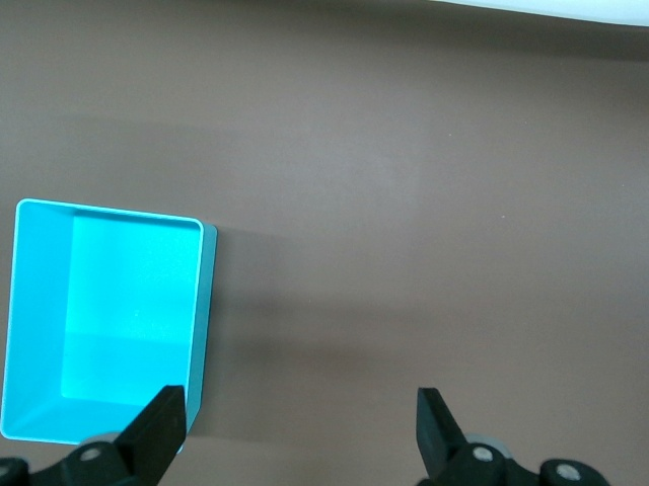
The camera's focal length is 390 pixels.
Q1. What depth would a depth sensor at the camera report for point (32, 385) (centimetres)? Leave out the unit.
A1. 55.6

Q2. How far does point (407, 192) sit from point (177, 193) (centimetres)? Leave out the unit.
A2. 35.4

Q3. If you stretched a string from point (487, 315) straight to point (32, 385), how long would it be (centimetres)? Leave out the unit.
A3. 68.1

Q4. I'd like to know the distance between point (611, 219) and point (474, 166). Give it in centimetres. Leave out the unit.
A4. 23.4

